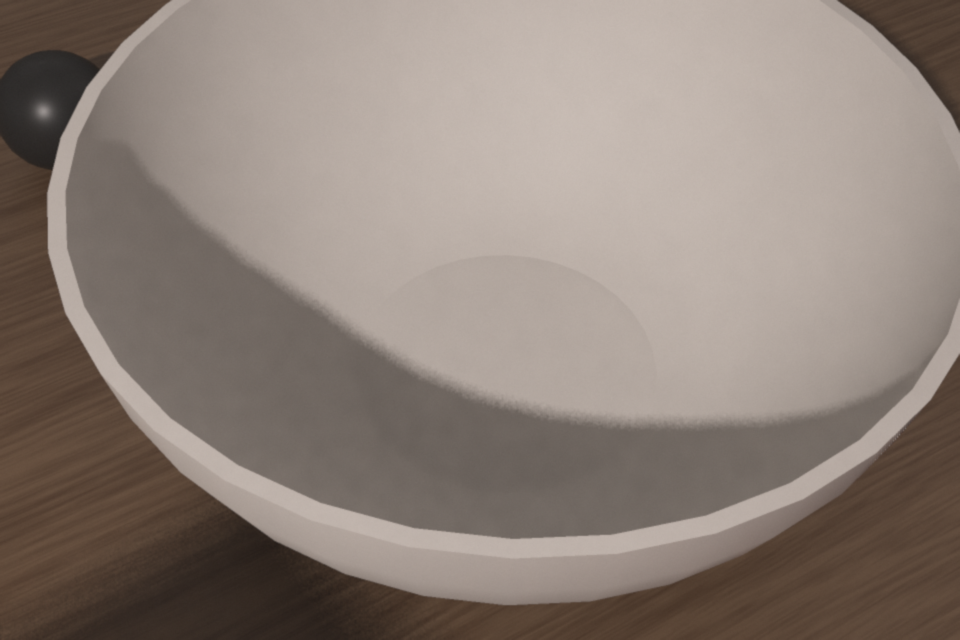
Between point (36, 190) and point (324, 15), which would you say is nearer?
point (324, 15)

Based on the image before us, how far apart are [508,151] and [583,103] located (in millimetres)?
21

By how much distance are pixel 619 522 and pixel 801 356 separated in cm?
5.1

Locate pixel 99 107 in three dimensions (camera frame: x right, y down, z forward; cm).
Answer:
(-7.1, -3.9, 22.7)

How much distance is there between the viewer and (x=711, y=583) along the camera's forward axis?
0.775ft

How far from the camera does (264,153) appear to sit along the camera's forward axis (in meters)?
0.270

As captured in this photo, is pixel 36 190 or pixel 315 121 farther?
pixel 36 190

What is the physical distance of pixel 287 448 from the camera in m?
0.239

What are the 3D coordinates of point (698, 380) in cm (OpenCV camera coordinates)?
(4.7, 1.3, 26.0)

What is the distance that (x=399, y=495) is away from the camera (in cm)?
24.1

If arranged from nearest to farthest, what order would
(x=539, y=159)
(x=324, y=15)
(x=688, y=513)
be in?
(x=688, y=513) → (x=324, y=15) → (x=539, y=159)

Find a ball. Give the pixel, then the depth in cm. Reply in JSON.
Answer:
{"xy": [41, 102], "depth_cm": 28.6}

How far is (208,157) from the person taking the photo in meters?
0.259

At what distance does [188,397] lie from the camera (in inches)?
8.91

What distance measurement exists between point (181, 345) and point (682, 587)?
0.352 ft

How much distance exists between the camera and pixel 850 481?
18.4 cm

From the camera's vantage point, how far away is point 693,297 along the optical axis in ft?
0.899

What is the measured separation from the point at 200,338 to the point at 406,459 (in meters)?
0.048
